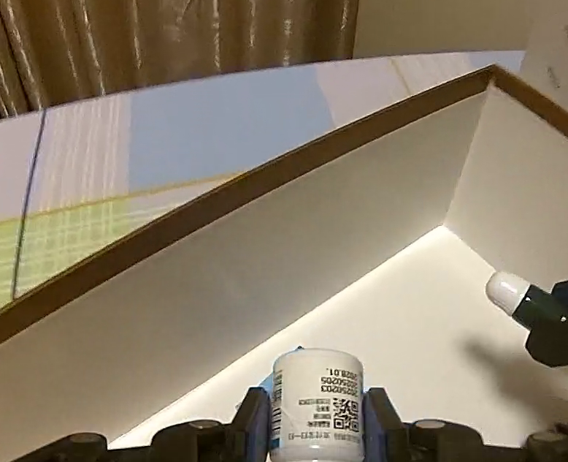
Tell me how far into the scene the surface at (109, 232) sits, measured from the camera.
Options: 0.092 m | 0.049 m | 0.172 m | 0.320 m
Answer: 0.320 m
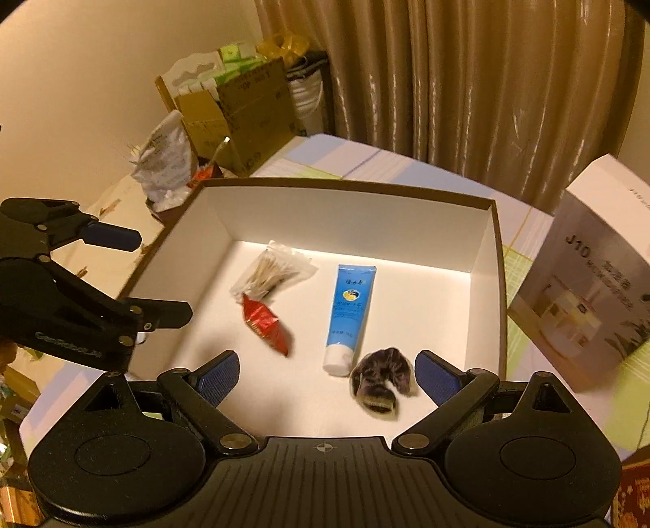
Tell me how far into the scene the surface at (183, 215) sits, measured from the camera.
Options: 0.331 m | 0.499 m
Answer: 0.331 m
